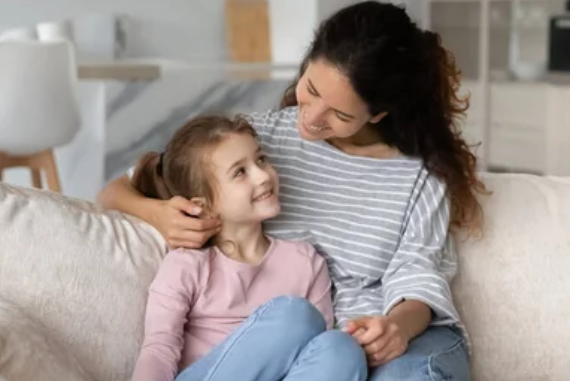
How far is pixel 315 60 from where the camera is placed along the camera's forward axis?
7.48ft

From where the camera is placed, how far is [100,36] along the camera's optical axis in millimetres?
6550

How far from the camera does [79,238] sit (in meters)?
2.07

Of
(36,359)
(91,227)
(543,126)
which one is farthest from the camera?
(543,126)

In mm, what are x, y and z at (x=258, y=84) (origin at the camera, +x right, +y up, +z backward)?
(-103, 417, -5475)

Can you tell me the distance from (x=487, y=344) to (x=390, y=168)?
0.33 m

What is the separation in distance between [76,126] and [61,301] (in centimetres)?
292

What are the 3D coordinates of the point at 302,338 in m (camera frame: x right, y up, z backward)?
(0.02, -0.21, -1.93)

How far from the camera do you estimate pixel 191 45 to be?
6.91 meters

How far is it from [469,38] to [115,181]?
4.38 metres

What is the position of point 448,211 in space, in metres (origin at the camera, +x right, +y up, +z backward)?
(0.27, -0.03, -2.27)

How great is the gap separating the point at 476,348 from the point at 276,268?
37cm

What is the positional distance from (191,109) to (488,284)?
3.25 meters

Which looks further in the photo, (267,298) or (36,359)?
(267,298)

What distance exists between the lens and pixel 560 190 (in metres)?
2.45

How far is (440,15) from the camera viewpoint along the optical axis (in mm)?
6814

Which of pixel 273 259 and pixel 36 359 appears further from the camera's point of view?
pixel 273 259

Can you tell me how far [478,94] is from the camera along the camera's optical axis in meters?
6.43

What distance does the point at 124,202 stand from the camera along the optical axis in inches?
88.7

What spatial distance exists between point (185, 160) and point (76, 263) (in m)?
0.29

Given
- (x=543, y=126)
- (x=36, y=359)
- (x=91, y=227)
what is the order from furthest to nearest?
(x=543, y=126), (x=91, y=227), (x=36, y=359)

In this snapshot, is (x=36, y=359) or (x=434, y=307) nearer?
(x=36, y=359)

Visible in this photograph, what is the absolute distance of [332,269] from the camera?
88.4 inches
